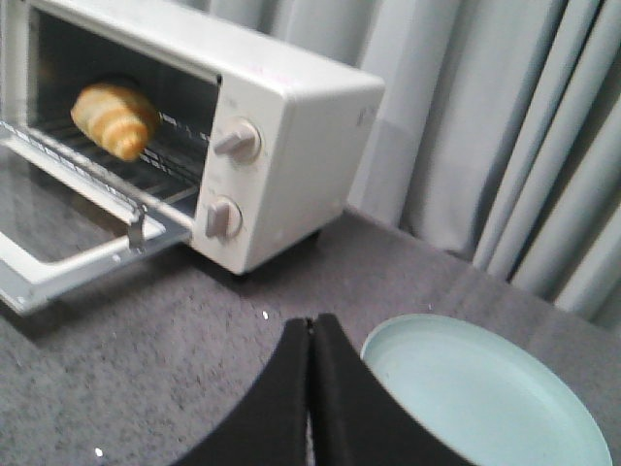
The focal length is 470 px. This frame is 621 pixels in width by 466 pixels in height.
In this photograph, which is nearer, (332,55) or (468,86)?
(468,86)

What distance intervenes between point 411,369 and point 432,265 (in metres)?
0.215

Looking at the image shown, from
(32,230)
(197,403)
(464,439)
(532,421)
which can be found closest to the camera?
(197,403)

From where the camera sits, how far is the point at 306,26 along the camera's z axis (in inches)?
26.88

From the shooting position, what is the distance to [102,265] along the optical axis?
38.6 centimetres

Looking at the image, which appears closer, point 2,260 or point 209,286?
point 2,260

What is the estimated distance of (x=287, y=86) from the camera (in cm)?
37.4

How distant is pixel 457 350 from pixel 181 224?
29.3 centimetres

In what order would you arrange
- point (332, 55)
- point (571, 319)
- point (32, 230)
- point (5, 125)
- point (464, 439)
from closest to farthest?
point (464, 439) → point (32, 230) → point (5, 125) → point (571, 319) → point (332, 55)

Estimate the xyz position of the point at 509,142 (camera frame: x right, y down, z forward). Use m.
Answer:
(0.247, -0.102, 0.603)

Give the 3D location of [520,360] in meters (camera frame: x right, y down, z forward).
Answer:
(0.194, 0.129, 0.450)

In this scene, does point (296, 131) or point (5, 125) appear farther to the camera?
point (5, 125)

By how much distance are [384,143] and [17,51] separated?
44.5 cm

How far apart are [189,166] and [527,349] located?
1.464 feet

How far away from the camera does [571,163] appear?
57.5 centimetres

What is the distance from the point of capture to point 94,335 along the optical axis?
1.206 feet

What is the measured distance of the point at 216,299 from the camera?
0.444 metres

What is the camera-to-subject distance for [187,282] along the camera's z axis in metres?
0.454

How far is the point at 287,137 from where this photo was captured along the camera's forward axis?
384 millimetres

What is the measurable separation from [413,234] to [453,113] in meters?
0.187

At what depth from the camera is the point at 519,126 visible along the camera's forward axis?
0.596 metres

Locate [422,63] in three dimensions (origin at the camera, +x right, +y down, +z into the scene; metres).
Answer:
(0.139, -0.205, 0.615)

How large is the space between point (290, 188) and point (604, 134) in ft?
1.194
